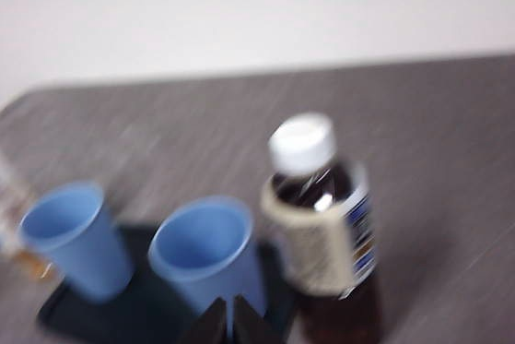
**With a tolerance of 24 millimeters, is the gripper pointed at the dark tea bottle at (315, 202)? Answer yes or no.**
no

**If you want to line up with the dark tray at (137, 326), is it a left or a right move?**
The dark tray at (137, 326)? left.

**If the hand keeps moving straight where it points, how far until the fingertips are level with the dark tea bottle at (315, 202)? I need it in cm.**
11.0 centimeters from the fingertips.

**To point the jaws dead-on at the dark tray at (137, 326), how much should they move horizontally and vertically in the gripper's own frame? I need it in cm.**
You'd move 8.8 centimeters to the left and 18.0 centimeters down.

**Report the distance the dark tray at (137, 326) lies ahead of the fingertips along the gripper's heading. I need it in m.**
0.233 meters along the approach axis.

